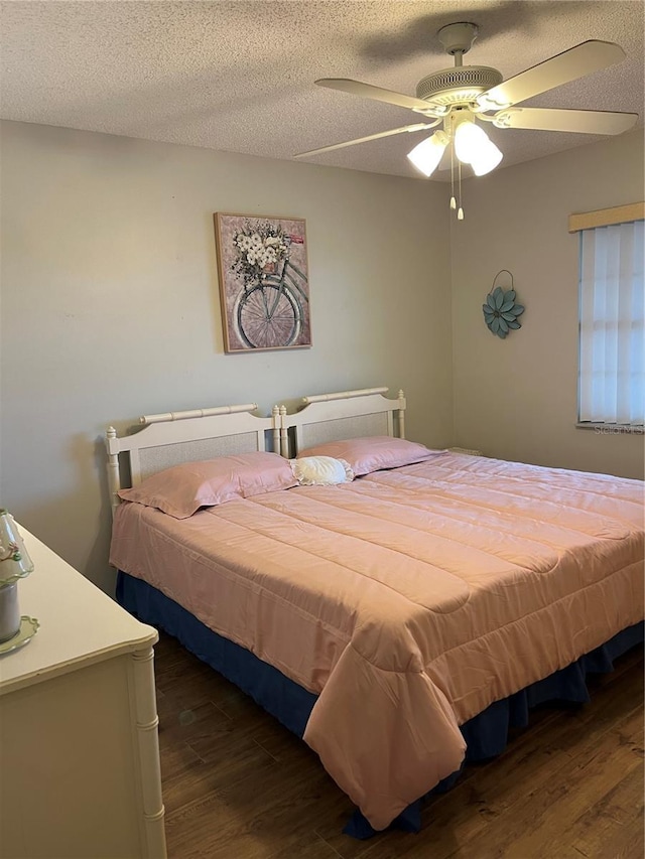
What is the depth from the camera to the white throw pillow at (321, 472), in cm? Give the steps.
Opposite edges: (292, 472), (352, 469)
Physical size parallel to the image plane ≈ 33.0 cm
Size in pixels = sqrt((352 - 292)^2 + (472 - 469)^2) = 60 px
Focal length ≈ 640 px
Depth = focal length * physical size / size in pixels = 640 * 33.0 / 60 = 352.0 cm
